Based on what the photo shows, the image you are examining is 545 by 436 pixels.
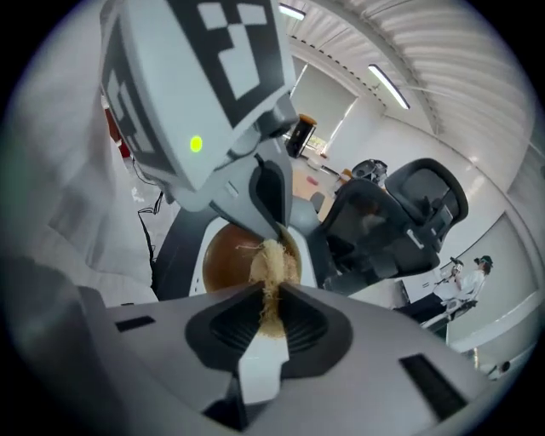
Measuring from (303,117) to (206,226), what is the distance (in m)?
3.525

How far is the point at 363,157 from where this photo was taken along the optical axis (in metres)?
3.322

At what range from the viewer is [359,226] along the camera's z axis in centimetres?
41.6

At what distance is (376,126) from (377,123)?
0.107m

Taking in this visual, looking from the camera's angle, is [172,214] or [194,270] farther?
[172,214]

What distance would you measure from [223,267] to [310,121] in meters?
3.635

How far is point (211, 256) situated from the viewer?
0.482ft

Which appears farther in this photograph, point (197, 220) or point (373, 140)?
point (373, 140)

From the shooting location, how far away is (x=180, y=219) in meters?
0.283

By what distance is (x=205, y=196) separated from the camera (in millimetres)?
83

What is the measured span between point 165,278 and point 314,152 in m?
4.166

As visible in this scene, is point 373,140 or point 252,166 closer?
point 252,166

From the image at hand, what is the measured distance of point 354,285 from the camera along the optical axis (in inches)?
7.87

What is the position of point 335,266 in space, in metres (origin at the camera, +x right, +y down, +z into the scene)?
(0.190, 0.156, 0.372)

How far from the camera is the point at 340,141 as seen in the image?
11.059 feet

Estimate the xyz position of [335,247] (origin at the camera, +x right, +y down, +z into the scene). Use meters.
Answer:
(0.282, 0.139, 0.565)

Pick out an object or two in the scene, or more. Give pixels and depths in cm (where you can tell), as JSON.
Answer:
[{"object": "black office chair", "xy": [410, 213]}, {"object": "bowl", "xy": [226, 261], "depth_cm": 14.7}]

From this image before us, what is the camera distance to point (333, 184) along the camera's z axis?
3.380m
